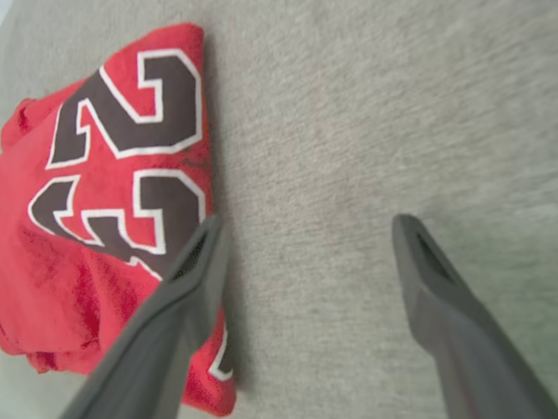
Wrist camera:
Comparing how far the surface at column 2, row 231 and the surface at column 342, row 229 are from the camera, the nearer is the surface at column 342, row 229.
Between the surface at column 404, row 384 and the surface at column 117, row 269, the distance is 13.1 centimeters.
In the depth comparison of the surface at column 117, row 269 and the surface at column 396, row 68, the closer one is the surface at column 396, row 68.
The z-distance from the camera to the surface at column 352, row 332 is 12.7 centimeters.
The distance between the lens and the surface at column 404, row 384 is 11.6 centimeters.
From the look of it, the surface at column 497, row 276 is 9.6 centimeters from the camera.
The direct distance between the surface at column 342, row 229 and the surface at column 497, row 276 works out to 4.6 centimeters.
The segment joining the surface at column 396, row 68 and the surface at column 352, row 332 has a length of 8.0 centimeters.
